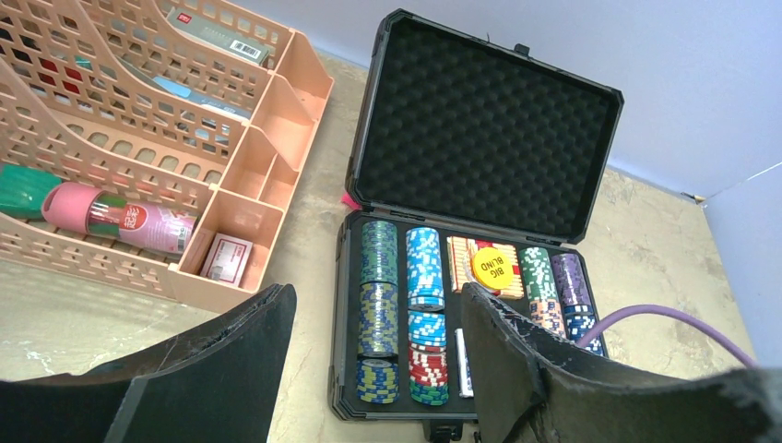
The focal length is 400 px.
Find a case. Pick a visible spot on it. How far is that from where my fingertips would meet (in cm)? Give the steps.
Where the fingertips would meet: at (376, 292), depth ≈ 14.8 cm
Case: at (484, 133), depth ≈ 48.5 cm
Ahead = object depth - fingertip depth = 48.5 - 14.8 = 33.7 cm
Right of the fingertips ≈ 11.5 cm
Down from the fingertips ≈ -13.7 cm
Total distance = √(ahead² + right² + down²) = √(33.7² + 11.5² + (-13.7)²) = 38.2 cm
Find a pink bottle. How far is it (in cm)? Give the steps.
Position in the image: (85, 209)
Opposite edges: (114, 237), (123, 199)
Apparent size = √((123 - 114)² + (237 - 199)²) = 39 px
Physical size ≈ 3.5 cm
Distance from the camera = focal length · physical size / apparent size = 400 · 3.5 / 39 = 35.9 cm
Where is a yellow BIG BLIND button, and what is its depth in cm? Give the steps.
Position in the image: (492, 268)
Opposite edges: (476, 253), (508, 285)
Apparent size = √((508 - 476)² + (285 - 253)²) = 45 px
Physical size ≈ 4.9 cm
Distance from the camera = focal length · physical size / apparent size = 400 · 4.9 / 45 = 43.6 cm
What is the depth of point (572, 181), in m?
0.537
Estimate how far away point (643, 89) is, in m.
0.633
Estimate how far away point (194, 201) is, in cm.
36.5
